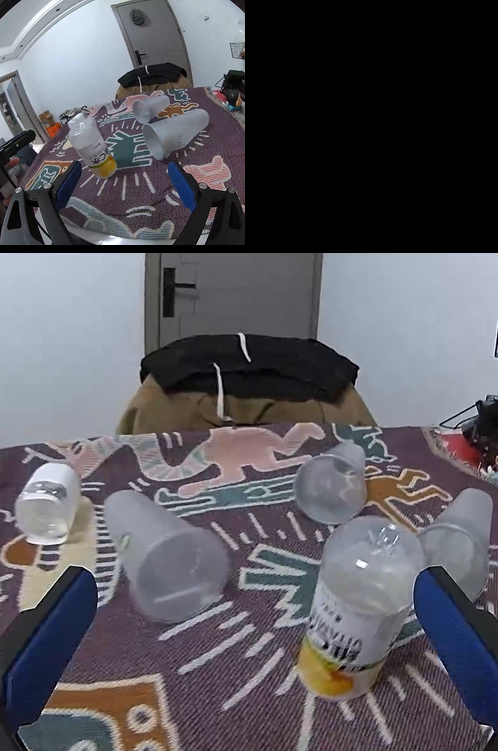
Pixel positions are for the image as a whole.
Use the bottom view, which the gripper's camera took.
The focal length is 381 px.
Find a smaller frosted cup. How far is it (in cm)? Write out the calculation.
Position in the image: (330, 489)
Edge pixels: (297, 506), (365, 469)
Apparent size = sqrt((365 - 297)^2 + (506 - 469)^2) = 77 px
Actual size ≈ 9.1 cm
Distance = focal length * actual size / apparent size = 381 * 9.1 / 77 = 45.0 cm
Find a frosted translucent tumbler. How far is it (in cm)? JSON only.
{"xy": [165, 560], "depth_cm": 26.8}
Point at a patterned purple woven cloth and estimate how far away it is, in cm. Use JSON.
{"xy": [224, 702], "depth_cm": 22.3}
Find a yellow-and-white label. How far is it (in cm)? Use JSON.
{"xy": [358, 606], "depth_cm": 18.5}
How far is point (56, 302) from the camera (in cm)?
143.2
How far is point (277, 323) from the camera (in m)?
1.81
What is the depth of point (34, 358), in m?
1.49
